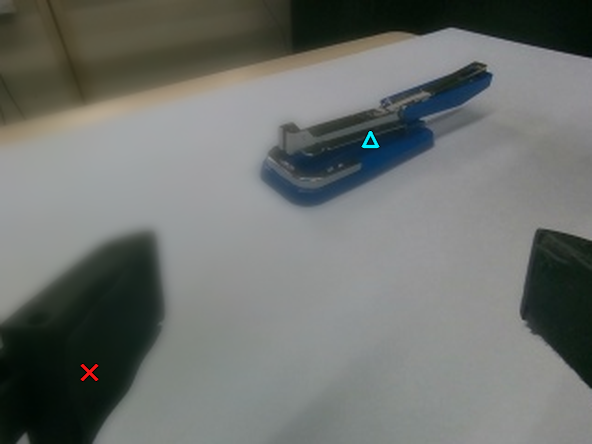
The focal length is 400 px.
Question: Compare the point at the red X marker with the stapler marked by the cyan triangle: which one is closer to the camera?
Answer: The point at the red X marker is closer.

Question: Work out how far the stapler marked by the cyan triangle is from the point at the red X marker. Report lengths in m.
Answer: approx 0.25 meters

